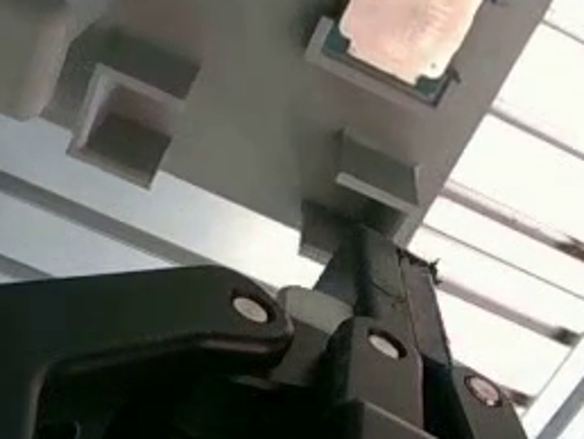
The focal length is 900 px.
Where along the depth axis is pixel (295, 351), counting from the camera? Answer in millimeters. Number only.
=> 118
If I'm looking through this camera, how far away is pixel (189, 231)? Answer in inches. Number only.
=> 15.5
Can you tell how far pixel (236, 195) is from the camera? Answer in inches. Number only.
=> 15.0
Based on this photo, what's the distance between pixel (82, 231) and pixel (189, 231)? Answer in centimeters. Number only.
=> 4.7
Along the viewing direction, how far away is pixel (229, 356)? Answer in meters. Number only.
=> 0.104
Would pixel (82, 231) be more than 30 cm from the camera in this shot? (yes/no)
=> yes
